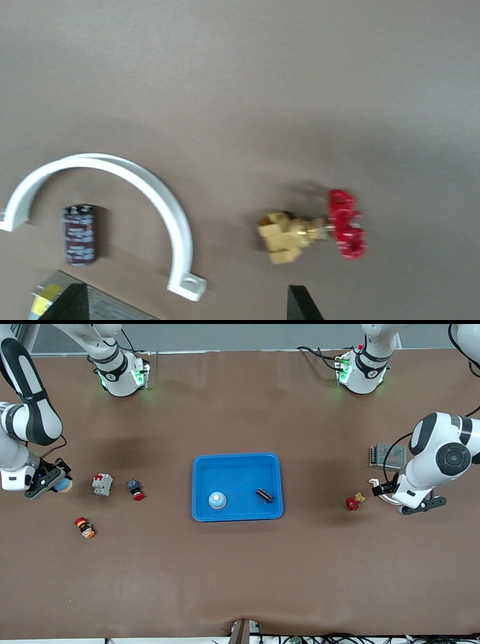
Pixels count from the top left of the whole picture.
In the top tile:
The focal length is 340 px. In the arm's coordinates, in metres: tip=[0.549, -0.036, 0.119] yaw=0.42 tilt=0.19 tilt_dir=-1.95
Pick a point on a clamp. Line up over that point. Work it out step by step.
Clamp: at (159, 194)
Where the gripper would land: (217, 217)
Gap right in the picture ≈ -0.044 m
Gap up in the picture ≈ 0.025 m
Picture right, in the arm's axes = (cos(yaw), sin(yaw)) = (cos(0.42), sin(0.42)) = (0.913, 0.408)
Picture up, in the arm's axes = (-sin(yaw), cos(yaw)) = (-0.408, 0.913)
Move = gap right × picture right + gap up × picture up = -0.044 × (0.913, 0.408) + 0.025 × (-0.408, 0.913) = (-0.050, 0.005) m
Goal = tip + move = (0.549, -0.036) + (-0.050, 0.005) = (0.499, -0.031) m
Distance to move = √((-0.050)² + 0.005²) = 0.050 m
Lined up before the move (within 0.02 m)? 0.050 ≥ 0.02, so no
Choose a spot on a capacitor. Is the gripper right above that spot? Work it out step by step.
Capacitor: at (80, 235)
Where the gripper would land: (217, 217)
Gap right in the picture ≈ -0.111 m
Gap up in the picture ≈ -0.012 m
Picture right, in the arm's axes = (cos(yaw), sin(yaw)) = (cos(0.42), sin(0.42)) = (0.913, 0.408)
Picture up, in the arm's axes = (-sin(yaw), cos(yaw)) = (-0.408, 0.913)
Move = gap right × picture right + gap up × picture up = -0.111 × (0.913, 0.408) + (-0.012) × (-0.408, 0.913) = (-0.096, -0.056) m
Goal = tip + move = (0.549, -0.036) + (-0.096, -0.056) = (0.453, -0.092) m
Distance to move = √((-0.096)² + (-0.056)²) = 0.111 m
Lined up (within 0.02 m)? 0.111 ≥ 0.02, so no
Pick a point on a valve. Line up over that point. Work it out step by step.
Valve: at (310, 235)
Where the gripper would land: (217, 217)
Gap right in the picture ≈ 0.073 m
Gap up in the picture ≈ -0.004 m
Picture right, in the arm's axes = (cos(yaw), sin(yaw)) = (cos(0.42), sin(0.42)) = (0.913, 0.408)
Picture up, in the arm's axes = (-sin(yaw), cos(yaw)) = (-0.408, 0.913)
Move = gap right × picture right + gap up × picture up = 0.073 × (0.913, 0.408) + (-0.004) × (-0.408, 0.913) = (0.068, 0.026) m
Goal = tip + move = (0.549, -0.036) + (0.068, 0.026) = (0.617, -0.010) m
Distance to move = √(0.068² + 0.026²) = 0.073 m
Lined up before the move (within 0.02 m)? 0.073 ≥ 0.02, so no
